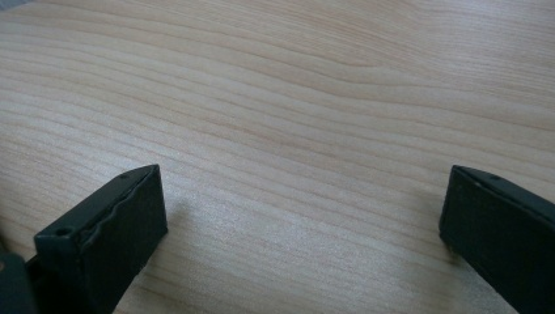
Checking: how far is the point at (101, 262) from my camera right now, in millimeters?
56mm
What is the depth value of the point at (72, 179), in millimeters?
103mm
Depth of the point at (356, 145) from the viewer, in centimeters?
10.8cm
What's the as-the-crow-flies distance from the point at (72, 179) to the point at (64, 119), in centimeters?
2.9cm
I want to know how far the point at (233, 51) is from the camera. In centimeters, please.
13.1cm
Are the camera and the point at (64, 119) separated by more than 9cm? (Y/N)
Y
